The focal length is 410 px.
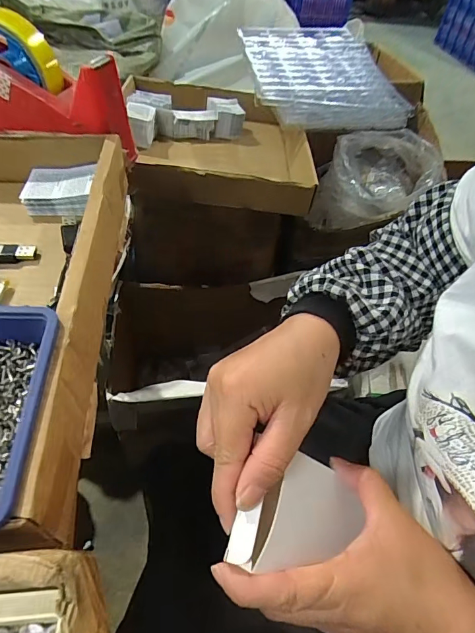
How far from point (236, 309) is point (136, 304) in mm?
228

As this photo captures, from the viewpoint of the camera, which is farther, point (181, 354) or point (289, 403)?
point (181, 354)

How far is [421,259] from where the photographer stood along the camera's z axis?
32.6 cm

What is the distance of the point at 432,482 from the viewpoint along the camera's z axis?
0.240 metres

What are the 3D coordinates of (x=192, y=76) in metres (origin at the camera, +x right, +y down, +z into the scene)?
(-0.141, -0.751, 1.265)

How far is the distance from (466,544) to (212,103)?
0.845 meters

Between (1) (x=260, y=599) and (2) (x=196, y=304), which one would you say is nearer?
(1) (x=260, y=599)

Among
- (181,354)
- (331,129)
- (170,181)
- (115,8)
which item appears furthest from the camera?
(115,8)

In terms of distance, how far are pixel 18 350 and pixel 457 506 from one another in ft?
0.862

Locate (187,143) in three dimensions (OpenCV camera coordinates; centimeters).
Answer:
(-10.0, -34.6, 81.0)

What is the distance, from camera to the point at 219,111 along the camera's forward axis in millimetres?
812

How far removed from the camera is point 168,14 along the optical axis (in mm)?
1264

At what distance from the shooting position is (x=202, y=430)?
0.854 ft

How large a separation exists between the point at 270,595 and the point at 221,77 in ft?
4.466

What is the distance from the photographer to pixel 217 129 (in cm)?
82.5

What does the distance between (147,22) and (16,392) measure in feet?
4.396

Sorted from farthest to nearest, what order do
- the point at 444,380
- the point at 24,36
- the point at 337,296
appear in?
1. the point at 24,36
2. the point at 337,296
3. the point at 444,380

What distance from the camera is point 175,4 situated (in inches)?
47.48

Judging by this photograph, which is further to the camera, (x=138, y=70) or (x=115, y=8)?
(x=115, y=8)

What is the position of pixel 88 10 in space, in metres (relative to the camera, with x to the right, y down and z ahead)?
(-0.500, -1.025, 1.355)

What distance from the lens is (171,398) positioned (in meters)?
0.687

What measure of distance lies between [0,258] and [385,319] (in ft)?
1.010

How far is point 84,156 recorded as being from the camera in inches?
15.82
